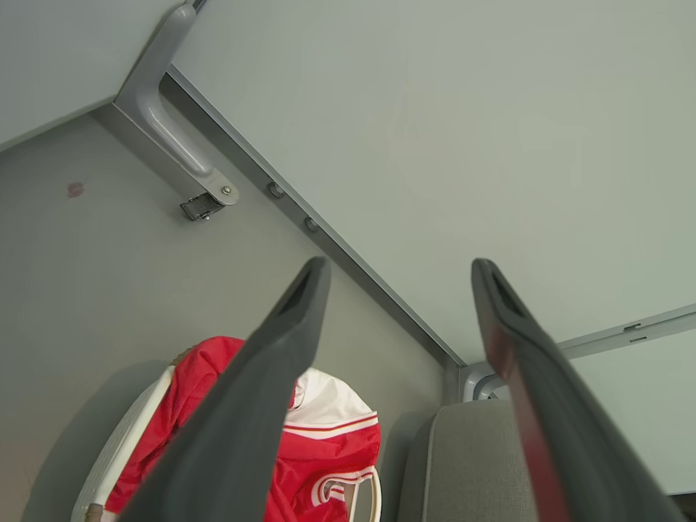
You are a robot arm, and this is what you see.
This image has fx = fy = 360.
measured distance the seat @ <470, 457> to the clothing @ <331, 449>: 27cm.
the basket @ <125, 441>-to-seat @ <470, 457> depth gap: 27cm.
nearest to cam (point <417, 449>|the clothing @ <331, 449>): The clothing @ <331, 449>.
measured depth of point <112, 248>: 50cm.
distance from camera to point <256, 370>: 7cm.
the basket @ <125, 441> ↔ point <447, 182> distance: 53cm.
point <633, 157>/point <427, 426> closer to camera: Point <633, 157>.
